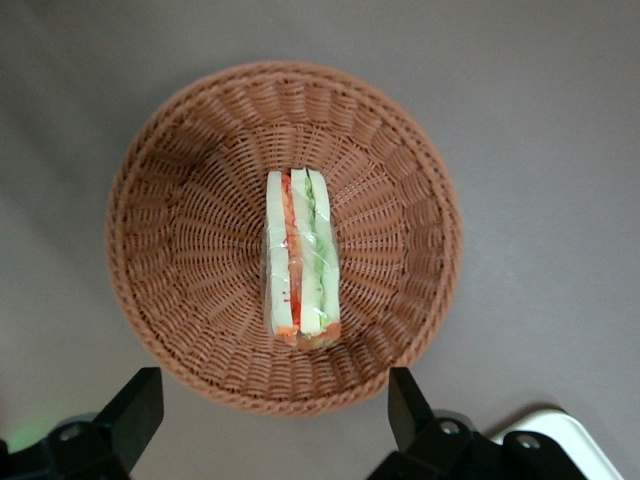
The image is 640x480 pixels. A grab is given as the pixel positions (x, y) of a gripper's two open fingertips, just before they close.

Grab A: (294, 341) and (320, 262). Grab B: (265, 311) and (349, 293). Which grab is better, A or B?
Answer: B

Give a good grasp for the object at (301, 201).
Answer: [[266, 300], [346, 286]]

